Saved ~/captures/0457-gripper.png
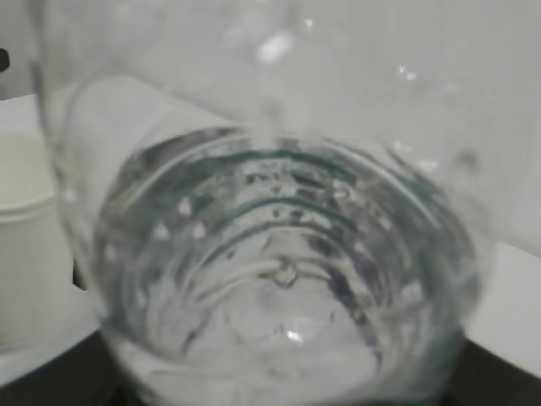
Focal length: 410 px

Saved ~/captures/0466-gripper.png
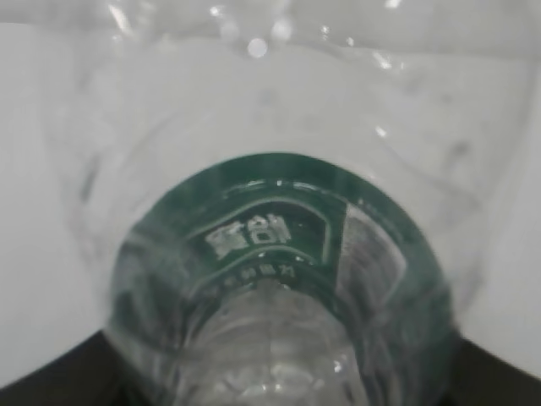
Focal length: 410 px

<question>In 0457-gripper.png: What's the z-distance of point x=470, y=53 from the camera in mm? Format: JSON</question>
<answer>{"value_mm": 444}</answer>
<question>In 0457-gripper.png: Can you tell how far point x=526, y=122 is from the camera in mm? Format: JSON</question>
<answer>{"value_mm": 443}</answer>
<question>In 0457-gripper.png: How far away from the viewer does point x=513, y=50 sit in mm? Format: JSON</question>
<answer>{"value_mm": 421}</answer>
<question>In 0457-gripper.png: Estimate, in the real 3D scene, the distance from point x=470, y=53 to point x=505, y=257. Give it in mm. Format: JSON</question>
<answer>{"value_mm": 233}</answer>
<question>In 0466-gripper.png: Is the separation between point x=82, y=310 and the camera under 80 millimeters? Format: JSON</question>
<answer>{"value": false}</answer>
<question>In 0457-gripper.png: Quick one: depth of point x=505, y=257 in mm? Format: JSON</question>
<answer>{"value_mm": 481}</answer>
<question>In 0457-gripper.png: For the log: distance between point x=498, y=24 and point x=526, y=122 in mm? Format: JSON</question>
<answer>{"value_mm": 107}</answer>
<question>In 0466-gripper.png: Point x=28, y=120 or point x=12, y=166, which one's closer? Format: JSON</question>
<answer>{"value": "point x=12, y=166"}</answer>
